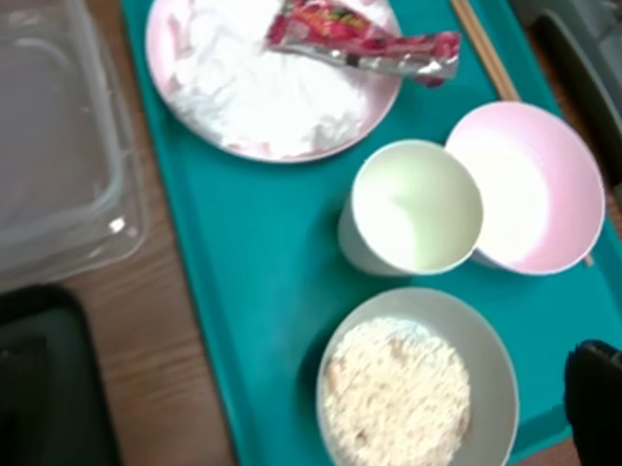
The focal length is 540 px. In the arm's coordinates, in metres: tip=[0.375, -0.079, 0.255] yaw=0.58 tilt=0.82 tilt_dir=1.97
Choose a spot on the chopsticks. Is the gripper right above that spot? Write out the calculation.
Chopsticks: at (479, 35)
Going straight down, the gripper lands at: (232, 365)
Offset right in the image ≈ 0.185 m
Offset up in the image ≈ 0.255 m
Image right, in the arm's axes = (cos(yaw), sin(yaw)) = (cos(0.58), sin(0.58)) = (0.836, 0.548)
Image up, in the arm's axes = (-sin(yaw), cos(yaw)) = (-0.548, 0.836)
Move = offset right × image right + offset up × image up = 0.185 × (0.836, 0.548) + 0.255 × (-0.548, 0.836) = (0.015, 0.315) m
New position = tip + move = (0.375, -0.079) + (0.015, 0.315) = (0.390, 0.236) m
Distance to move = √(0.015² + 0.315²) = 0.315 m
Lined up (within 0.02 m)? 0.315 ≥ 0.02, so no
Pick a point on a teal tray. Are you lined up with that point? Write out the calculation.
Teal tray: at (238, 310)
Going straight down, the gripper lands at: (232, 365)
Offset right in the image ≈ 0.003 m
Offset up in the image ≈ 0.033 m
Image right, in the arm's axes = (cos(yaw), sin(yaw)) = (cos(0.58), sin(0.58)) = (0.836, 0.548)
Image up, in the arm's axes = (-sin(yaw), cos(yaw)) = (-0.548, 0.836)
Move = offset right × image right + offset up × image up = 0.003 × (0.836, 0.548) + 0.033 × (-0.548, 0.836) = (-0.016, 0.029) m
New position = tip + move = (0.375, -0.079) + (-0.016, 0.029) = (0.359, -0.050) m
Distance to move = √((-0.016)² + 0.029²) = 0.033 m
Lined up (within 0.02 m)? 0.033 ≥ 0.02, so no
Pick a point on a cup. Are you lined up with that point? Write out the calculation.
Cup: at (409, 208)
Going straight down, the gripper lands at: (232, 365)
Offset right in the image ≈ 0.110 m
Offset up in the image ≈ 0.099 m
Image right, in the arm's axes = (cos(yaw), sin(yaw)) = (cos(0.58), sin(0.58)) = (0.836, 0.548)
Image up, in the arm's axes = (-sin(yaw), cos(yaw)) = (-0.548, 0.836)
Move = offset right × image right + offset up × image up = 0.110 × (0.836, 0.548) + 0.099 × (-0.548, 0.836) = (0.038, 0.143) m
New position = tip + move = (0.375, -0.079) + (0.038, 0.143) = (0.413, 0.064) m
Distance to move = √(0.038² + 0.143²) = 0.148 m
Lined up (within 0.02 m)? 0.148 ≥ 0.02, so no
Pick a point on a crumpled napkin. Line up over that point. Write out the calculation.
Crumpled napkin: at (255, 94)
Going straight down, the gripper lands at: (232, 365)
Offset right in the image ≈ 0.005 m
Offset up in the image ≈ 0.179 m
Image right, in the arm's axes = (cos(yaw), sin(yaw)) = (cos(0.58), sin(0.58)) = (0.836, 0.548)
Image up, in the arm's axes = (-sin(yaw), cos(yaw)) = (-0.548, 0.836)
Move = offset right × image right + offset up × image up = 0.005 × (0.836, 0.548) + 0.179 × (-0.548, 0.836) = (-0.094, 0.152) m
New position = tip + move = (0.375, -0.079) + (-0.094, 0.152) = (0.281, 0.073) m
Distance to move = √((-0.094)² + 0.152²) = 0.179 m
Lined up before moving (within 0.02 m)? 0.179 ≥ 0.02, so no
